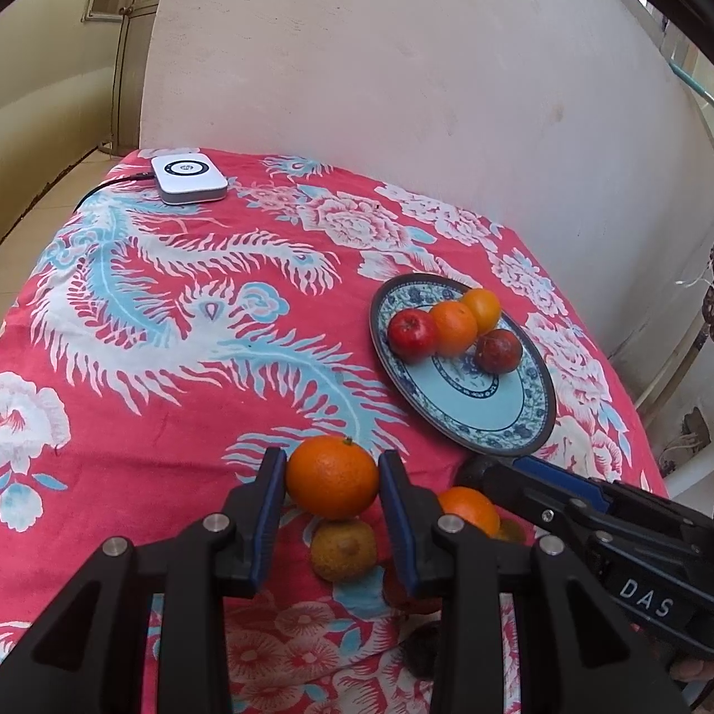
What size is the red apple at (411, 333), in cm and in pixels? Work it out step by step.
Real size ≈ 3.0 cm
Edges: (402, 310), (422, 359)
Size in pixels = √((422 − 402)² + (359 − 310)²) = 53 px
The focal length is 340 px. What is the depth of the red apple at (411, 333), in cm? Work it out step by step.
Depth = focal length × real size ÷ size in pixels = 340 × 3.0 ÷ 53 = 19.2 cm
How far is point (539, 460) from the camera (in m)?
0.154
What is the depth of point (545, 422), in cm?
19.1
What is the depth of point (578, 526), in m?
0.087
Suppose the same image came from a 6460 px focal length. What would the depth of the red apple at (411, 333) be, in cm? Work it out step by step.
Depth = focal length × real size ÷ size in pixels = 6460 × 3.0 ÷ 53 = 365.7 cm
